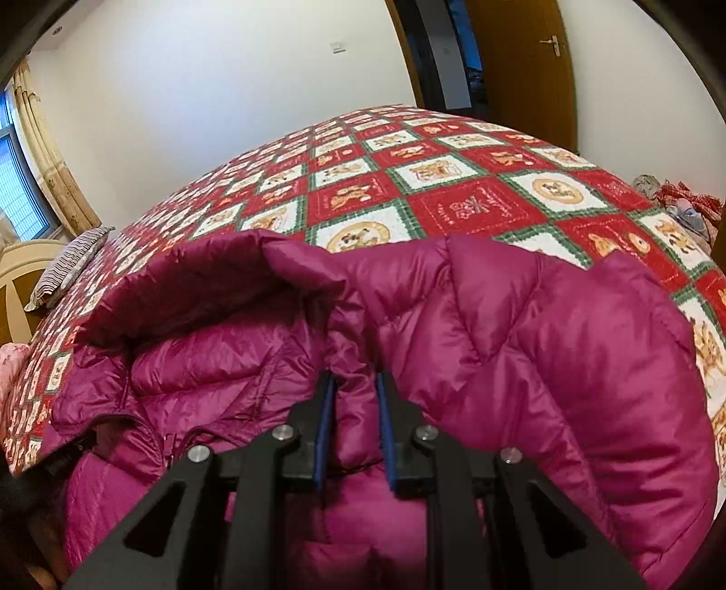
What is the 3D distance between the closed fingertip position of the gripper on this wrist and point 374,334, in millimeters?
28

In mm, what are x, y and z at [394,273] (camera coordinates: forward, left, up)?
(130, -18, 17)

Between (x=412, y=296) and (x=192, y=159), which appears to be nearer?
(x=412, y=296)

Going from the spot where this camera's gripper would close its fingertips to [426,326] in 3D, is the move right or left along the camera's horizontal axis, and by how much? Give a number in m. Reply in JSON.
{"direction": "right", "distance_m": 0.028}

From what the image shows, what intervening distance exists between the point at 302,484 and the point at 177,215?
672 mm

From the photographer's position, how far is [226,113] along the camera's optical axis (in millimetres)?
1384

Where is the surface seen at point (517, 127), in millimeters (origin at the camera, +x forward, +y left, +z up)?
(1626, -1322, 1483)

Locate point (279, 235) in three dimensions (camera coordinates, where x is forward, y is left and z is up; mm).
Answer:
(130, 37, 36)

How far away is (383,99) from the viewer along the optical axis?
155.6cm

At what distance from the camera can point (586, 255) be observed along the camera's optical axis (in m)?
0.13

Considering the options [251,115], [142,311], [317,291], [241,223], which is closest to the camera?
[317,291]

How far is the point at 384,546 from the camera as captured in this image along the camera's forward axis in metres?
0.06

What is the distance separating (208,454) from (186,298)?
12.0cm

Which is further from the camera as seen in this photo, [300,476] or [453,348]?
[453,348]

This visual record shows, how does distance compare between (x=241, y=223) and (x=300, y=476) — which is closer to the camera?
(x=300, y=476)

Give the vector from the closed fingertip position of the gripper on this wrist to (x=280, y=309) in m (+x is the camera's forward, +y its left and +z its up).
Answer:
(0.021, 0.042, 0.037)

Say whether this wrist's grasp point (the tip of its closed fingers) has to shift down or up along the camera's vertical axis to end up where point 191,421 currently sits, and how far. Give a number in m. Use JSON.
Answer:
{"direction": "down", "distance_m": 0.024}

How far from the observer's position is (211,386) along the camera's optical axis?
140 millimetres

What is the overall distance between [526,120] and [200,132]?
239.5 cm

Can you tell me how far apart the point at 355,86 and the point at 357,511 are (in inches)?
83.30

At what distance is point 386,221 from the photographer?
0.22 meters

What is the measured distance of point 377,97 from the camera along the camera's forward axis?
1.54 meters

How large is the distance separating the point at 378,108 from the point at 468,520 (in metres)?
1.05

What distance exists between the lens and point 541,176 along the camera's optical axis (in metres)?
0.21

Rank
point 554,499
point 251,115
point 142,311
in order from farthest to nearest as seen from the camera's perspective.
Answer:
1. point 251,115
2. point 142,311
3. point 554,499

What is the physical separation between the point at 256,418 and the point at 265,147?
98.5cm

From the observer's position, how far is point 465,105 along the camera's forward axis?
9.411 feet
